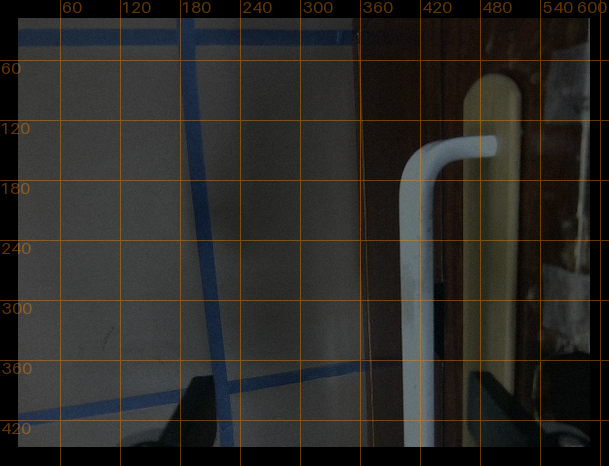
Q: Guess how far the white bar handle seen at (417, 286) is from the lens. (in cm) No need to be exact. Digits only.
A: 14
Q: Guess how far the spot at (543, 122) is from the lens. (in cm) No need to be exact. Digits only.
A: 13
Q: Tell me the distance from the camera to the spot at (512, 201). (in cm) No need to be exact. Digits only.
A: 14
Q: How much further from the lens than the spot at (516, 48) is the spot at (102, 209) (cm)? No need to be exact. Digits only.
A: 13
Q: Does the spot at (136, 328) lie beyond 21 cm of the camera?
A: yes
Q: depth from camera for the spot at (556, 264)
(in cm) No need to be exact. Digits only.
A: 13
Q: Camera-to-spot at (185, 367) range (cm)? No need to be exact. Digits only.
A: 29
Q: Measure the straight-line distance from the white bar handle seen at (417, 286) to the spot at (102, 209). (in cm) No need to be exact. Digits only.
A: 21
